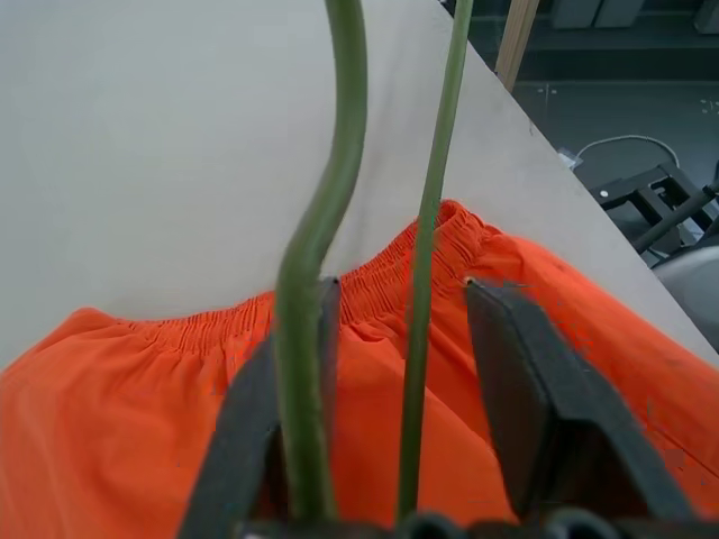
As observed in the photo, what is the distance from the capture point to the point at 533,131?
0.995 feet

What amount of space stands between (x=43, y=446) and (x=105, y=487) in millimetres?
29

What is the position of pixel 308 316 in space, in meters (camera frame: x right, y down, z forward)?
(-0.008, 0.008, 0.073)

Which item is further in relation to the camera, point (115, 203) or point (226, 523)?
point (115, 203)

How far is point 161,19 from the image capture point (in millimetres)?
399

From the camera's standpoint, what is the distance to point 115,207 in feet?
0.96

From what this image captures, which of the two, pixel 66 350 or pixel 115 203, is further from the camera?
pixel 115 203

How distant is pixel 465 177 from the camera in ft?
0.94

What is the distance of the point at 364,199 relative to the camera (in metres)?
0.28

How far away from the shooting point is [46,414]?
169 millimetres

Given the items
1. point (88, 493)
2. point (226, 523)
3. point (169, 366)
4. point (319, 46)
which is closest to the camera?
point (226, 523)

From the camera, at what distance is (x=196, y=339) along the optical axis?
213mm

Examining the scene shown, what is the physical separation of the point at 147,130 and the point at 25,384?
21.4cm

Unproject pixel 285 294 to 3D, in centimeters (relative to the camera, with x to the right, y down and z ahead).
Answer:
(-1.2, 0.4, 7.2)

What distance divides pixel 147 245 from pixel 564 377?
0.27 m

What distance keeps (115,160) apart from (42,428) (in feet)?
0.69

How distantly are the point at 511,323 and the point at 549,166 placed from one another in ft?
0.80

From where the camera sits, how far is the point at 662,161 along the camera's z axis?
1229mm

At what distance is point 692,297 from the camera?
1.213 ft

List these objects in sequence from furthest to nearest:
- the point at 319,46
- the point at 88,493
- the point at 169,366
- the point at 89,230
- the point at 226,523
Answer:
the point at 319,46 → the point at 89,230 → the point at 169,366 → the point at 88,493 → the point at 226,523

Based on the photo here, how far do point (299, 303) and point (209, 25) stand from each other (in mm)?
405

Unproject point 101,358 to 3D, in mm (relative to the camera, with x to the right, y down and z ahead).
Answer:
(-109, 39, 188)

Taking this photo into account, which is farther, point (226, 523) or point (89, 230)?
point (89, 230)
